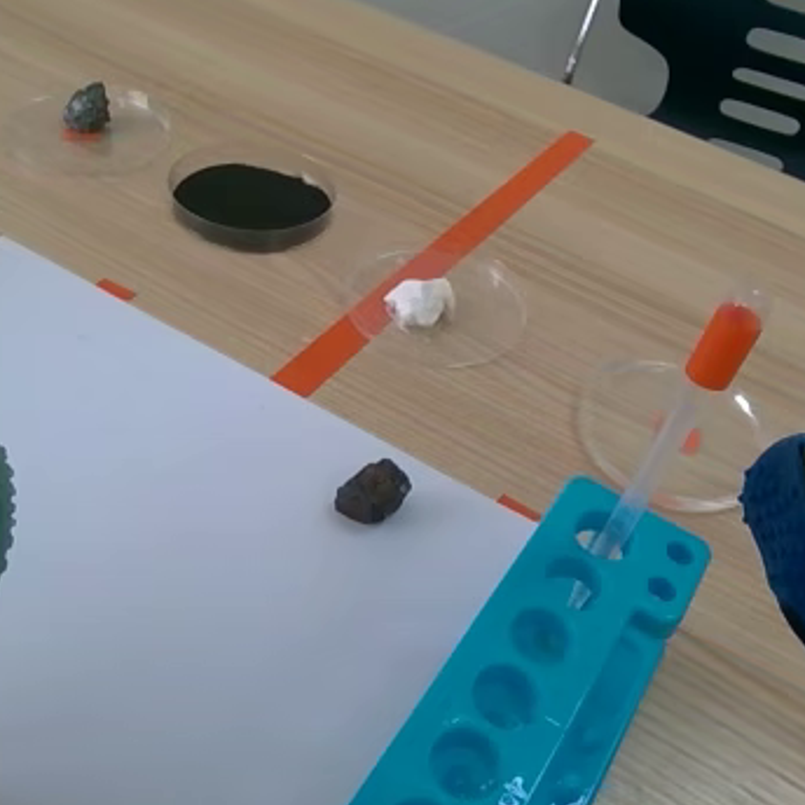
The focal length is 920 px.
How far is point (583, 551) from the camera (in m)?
0.279
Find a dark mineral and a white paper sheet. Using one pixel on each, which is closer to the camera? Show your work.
Dark mineral: pixel (370, 494), depth ~ 35.2 cm
White paper sheet: pixel (200, 656), depth ~ 31.2 cm
Compare the depths: 31.2 < 35.2
Closer: white paper sheet
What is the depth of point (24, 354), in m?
0.394
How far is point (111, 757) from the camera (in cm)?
28.4
